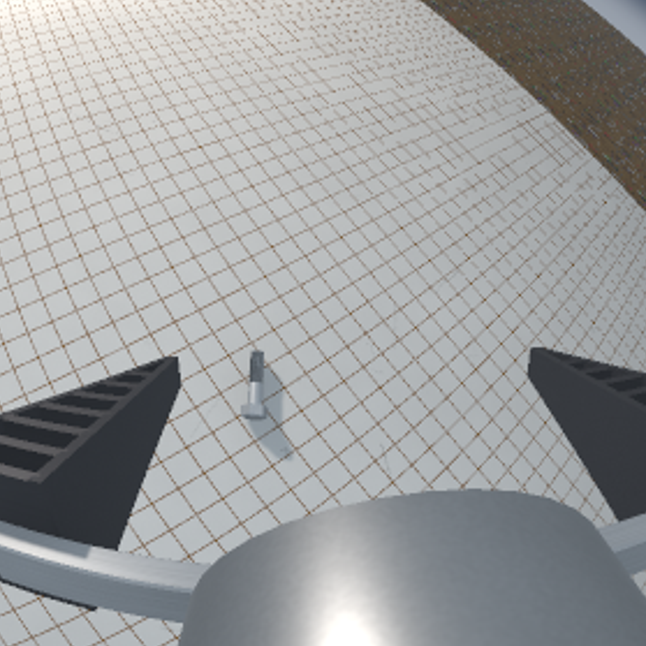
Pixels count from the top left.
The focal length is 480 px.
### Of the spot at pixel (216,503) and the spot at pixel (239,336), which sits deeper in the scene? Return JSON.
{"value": "spot at pixel (239,336)"}

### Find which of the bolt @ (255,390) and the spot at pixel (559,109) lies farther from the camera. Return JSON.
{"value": "spot at pixel (559,109)"}

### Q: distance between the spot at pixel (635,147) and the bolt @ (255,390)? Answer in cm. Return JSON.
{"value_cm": 262.5}

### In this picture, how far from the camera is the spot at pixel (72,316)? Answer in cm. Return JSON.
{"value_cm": 18.7}

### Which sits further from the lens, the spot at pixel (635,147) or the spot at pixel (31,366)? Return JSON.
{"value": "spot at pixel (635,147)"}

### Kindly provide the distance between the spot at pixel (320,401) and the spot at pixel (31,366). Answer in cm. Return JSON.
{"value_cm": 12.3}

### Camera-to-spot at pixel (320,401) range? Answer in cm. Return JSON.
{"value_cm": 20.6}

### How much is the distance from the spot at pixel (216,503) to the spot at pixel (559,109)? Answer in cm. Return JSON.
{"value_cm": 232.3}

